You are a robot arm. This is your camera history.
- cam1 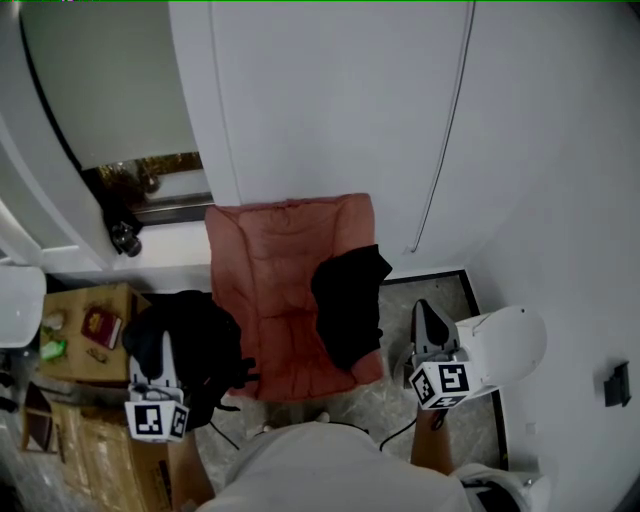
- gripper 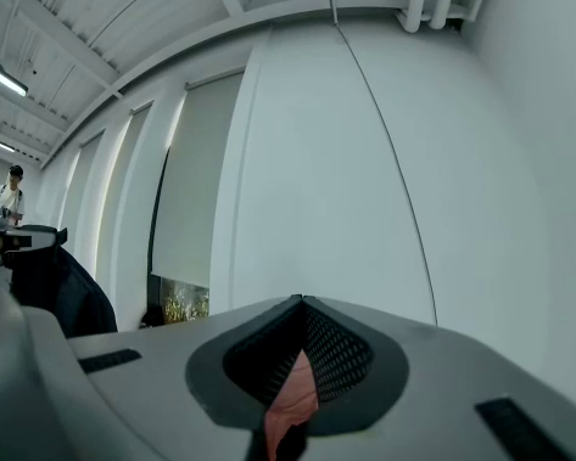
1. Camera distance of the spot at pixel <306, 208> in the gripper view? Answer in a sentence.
The distance from the camera to the spot at pixel <306, 208> in the gripper view is 67.2 cm.
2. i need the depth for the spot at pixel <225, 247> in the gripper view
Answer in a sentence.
Relative to the camera, the spot at pixel <225, 247> in the gripper view sits at a depth of 73.1 cm.
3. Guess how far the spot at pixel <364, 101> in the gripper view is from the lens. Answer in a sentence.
The estimated depth of the spot at pixel <364, 101> in the gripper view from the camera is 65.1 cm.
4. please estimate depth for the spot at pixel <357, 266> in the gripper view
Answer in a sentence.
The picture puts the spot at pixel <357, 266> in the gripper view at a depth of 59.4 cm.
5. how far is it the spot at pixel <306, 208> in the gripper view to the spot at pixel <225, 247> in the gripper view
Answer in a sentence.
The distance separating the spot at pixel <306, 208> in the gripper view and the spot at pixel <225, 247> in the gripper view is roughly 35.6 cm.
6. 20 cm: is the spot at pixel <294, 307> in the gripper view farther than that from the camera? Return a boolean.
False
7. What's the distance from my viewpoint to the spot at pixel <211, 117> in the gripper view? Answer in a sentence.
The spot at pixel <211, 117> in the gripper view has a depth from the camera of 115.7 cm.
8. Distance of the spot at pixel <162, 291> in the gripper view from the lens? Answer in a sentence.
The spot at pixel <162, 291> in the gripper view appears at a camera distance of 125.6 cm.
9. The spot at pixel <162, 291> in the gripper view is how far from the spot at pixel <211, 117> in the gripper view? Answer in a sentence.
Going straight from the spot at pixel <211, 117> in the gripper view to the spot at pixel <162, 291> in the gripper view covers 134.6 cm.
